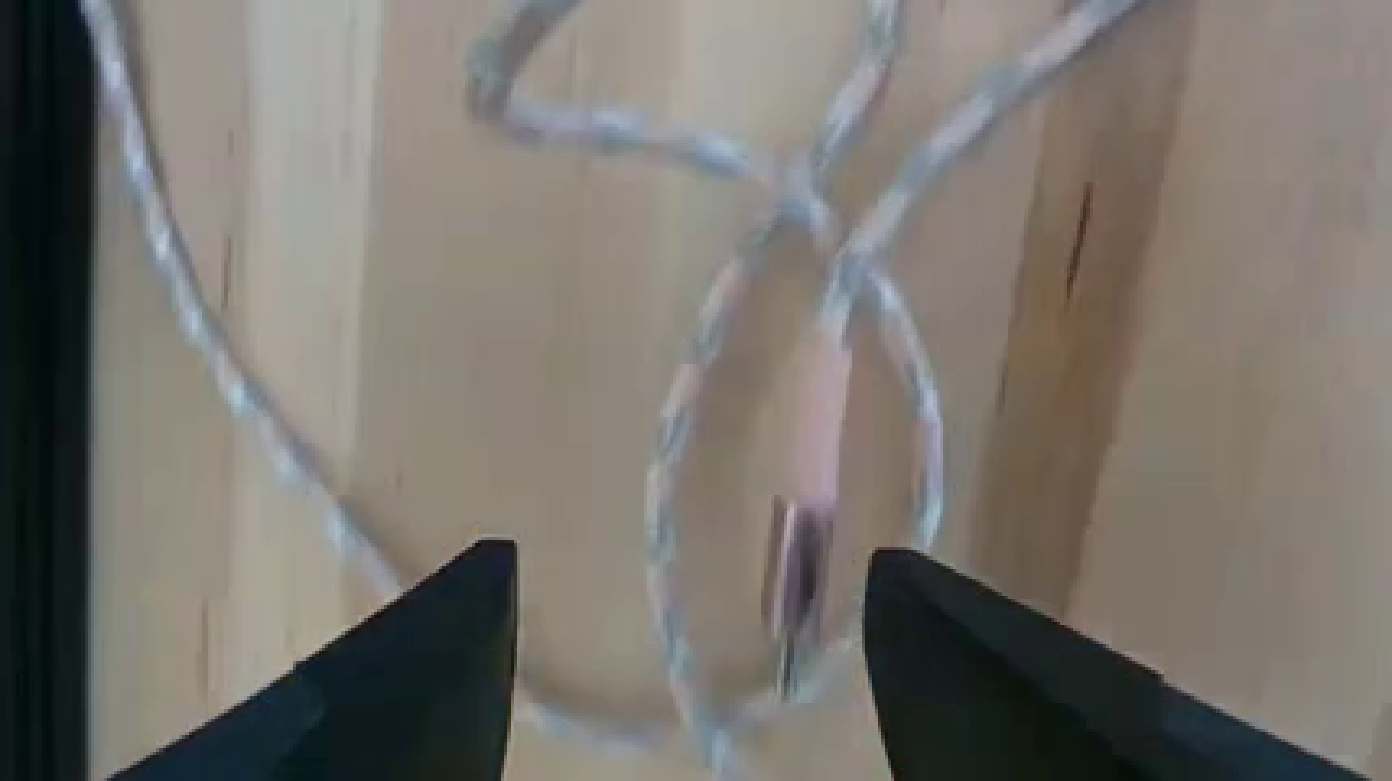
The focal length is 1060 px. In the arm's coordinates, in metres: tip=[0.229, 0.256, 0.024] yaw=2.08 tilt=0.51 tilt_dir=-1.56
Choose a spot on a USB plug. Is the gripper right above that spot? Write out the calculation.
USB plug: at (804, 541)
Going straight down, the gripper lands at: (786, 537)
Offset right in the picture ≈ 0.002 m
Offset up in the picture ≈ 0.000 m
Picture right, in the arm's axes = (cos(yaw), sin(yaw)) = (cos(2.08), sin(2.08)) = (-0.487, 0.873)
Picture up, in the arm's axes = (-sin(yaw), cos(yaw)) = (-0.873, -0.487)
Move = offset right × picture right + offset up × picture up = 0.002 × (-0.487, 0.873) + 0.000 × (-0.873, -0.487) = (-0.001, 0.002) m
Goal = tip + move = (0.229, 0.256) + (-0.001, 0.002) = (0.228, 0.258) m
Distance to move = √((-0.001)² + 0.002²) = 0.002 m
Lined up (within 0.02 m)? 0.002 < 0.02, so yes
